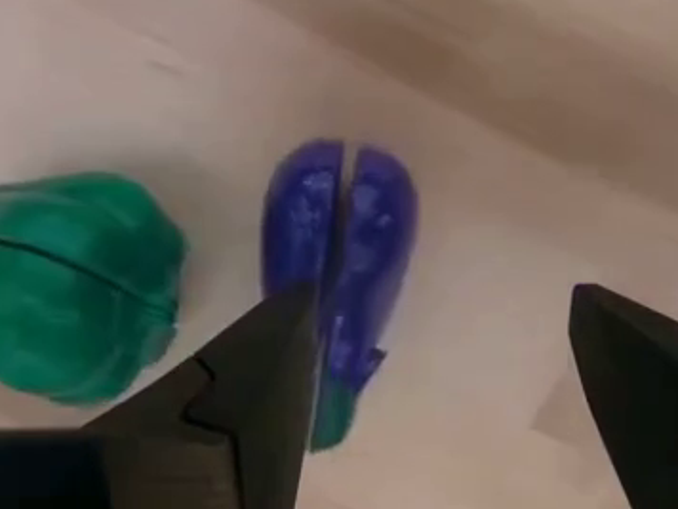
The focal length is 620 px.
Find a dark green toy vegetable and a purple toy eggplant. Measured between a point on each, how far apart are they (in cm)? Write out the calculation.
Dark green toy vegetable: at (52, 271), depth ≈ 11.5 cm
Purple toy eggplant: at (336, 243), depth ≈ 12.3 cm
Gap across the image ≈ 5.3 cm
Depth gap = 12.3 - 11.5 = 0.8 cm
Total distance = sqrt(gap across the image^2 + depth gap^2) = sqrt(5.3^2 + 0.8^2) = 5.4 cm
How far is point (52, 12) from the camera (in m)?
0.14
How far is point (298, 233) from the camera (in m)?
0.12
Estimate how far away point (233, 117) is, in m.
0.15
